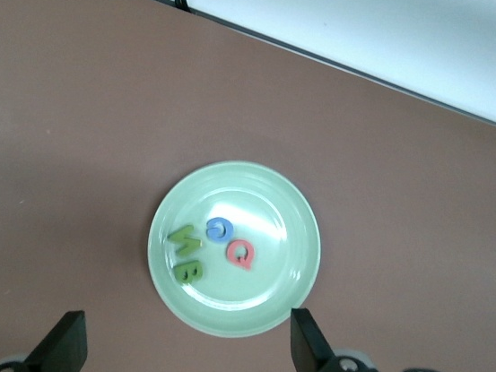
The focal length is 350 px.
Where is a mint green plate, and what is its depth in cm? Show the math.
Position in the image: (225, 294)
Edge pixels: (234, 161), (234, 336)
Size in the image = 336 - 161 = 175 px
Actual size ≈ 19.8 cm
Distance = focal length · actual size / size in the image = 350 · 19.8 / 175 = 39.6 cm
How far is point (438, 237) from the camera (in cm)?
43.5
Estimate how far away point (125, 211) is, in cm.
40.5
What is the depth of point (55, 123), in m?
0.402
